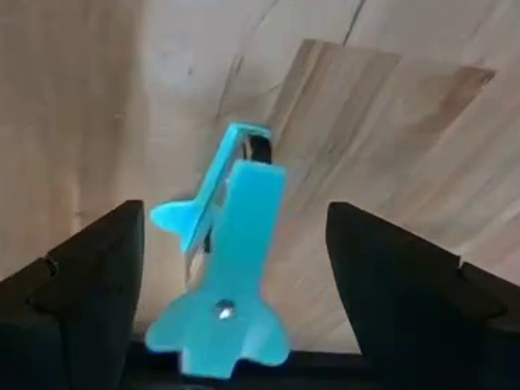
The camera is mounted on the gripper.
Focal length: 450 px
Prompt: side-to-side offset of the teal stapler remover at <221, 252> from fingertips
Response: Left 4 mm

